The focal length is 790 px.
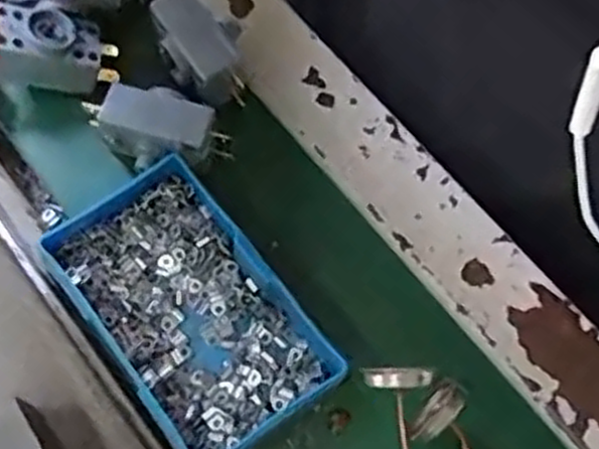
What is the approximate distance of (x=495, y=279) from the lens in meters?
0.332

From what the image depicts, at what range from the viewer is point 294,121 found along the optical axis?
14.02 inches

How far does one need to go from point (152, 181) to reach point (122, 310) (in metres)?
0.056

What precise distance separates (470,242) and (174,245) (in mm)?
122

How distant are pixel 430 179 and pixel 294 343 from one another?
92mm

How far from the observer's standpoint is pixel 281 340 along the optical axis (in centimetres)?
31.9

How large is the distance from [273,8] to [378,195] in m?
0.105

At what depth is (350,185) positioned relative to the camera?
1.135 ft

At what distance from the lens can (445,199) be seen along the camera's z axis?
34.5 centimetres

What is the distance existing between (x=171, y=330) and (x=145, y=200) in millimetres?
56

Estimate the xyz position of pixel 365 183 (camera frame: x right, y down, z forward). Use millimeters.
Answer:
(27, -16, 346)

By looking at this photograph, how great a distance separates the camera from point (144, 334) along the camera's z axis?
1.019 feet

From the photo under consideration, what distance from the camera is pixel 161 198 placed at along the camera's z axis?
1.075 ft

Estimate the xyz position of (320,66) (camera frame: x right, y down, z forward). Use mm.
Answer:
(8, -69, 367)

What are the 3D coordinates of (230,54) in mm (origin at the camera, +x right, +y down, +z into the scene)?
(-31, -71, 344)

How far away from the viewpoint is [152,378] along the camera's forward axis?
300 millimetres

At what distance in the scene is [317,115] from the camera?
358mm

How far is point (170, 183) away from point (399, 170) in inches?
3.84
